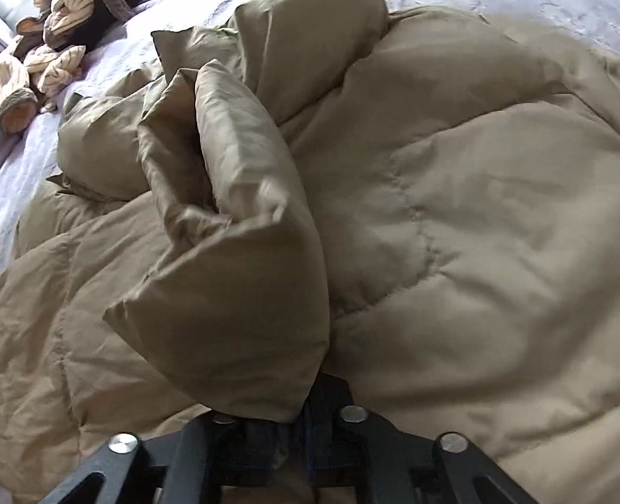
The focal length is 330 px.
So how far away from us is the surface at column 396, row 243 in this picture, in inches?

The camera is 5.0in from the surface at column 396, row 243.

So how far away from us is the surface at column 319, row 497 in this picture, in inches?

The camera is 3.5in from the surface at column 319, row 497.

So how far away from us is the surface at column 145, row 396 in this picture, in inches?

The camera is 4.5in from the surface at column 145, row 396.

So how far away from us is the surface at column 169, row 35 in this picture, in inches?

The camera is 5.7in from the surface at column 169, row 35.

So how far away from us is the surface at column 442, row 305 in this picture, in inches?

The camera is 4.3in from the surface at column 442, row 305.

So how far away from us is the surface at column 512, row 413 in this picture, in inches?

The camera is 3.3in from the surface at column 512, row 413.

